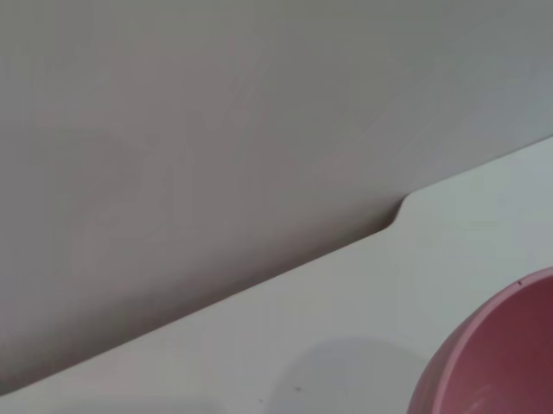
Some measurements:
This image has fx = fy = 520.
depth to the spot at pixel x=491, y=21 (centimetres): 37
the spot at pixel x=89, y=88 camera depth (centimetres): 23
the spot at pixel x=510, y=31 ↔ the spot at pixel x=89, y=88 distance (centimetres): 31
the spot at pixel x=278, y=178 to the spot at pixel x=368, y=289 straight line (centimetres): 11
